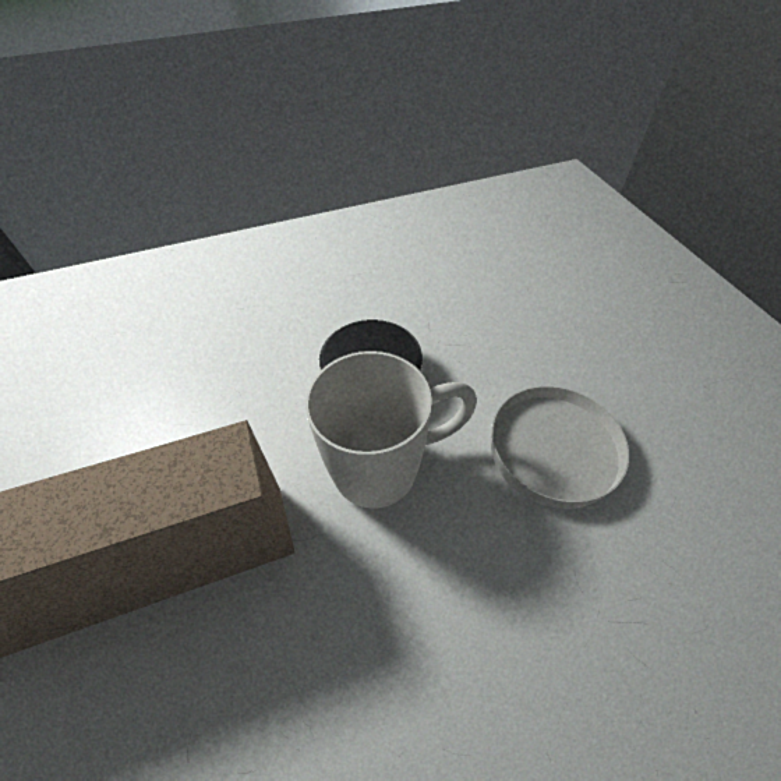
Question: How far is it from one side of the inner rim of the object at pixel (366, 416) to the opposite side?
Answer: 7.3 centimeters

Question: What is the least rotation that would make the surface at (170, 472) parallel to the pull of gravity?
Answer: 90 deg

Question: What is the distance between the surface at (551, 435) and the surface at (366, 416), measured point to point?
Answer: 14.7 centimeters

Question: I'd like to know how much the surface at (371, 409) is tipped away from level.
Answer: 85 deg

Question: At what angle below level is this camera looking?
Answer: 53 deg

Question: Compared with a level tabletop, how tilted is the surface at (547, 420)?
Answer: 0 deg

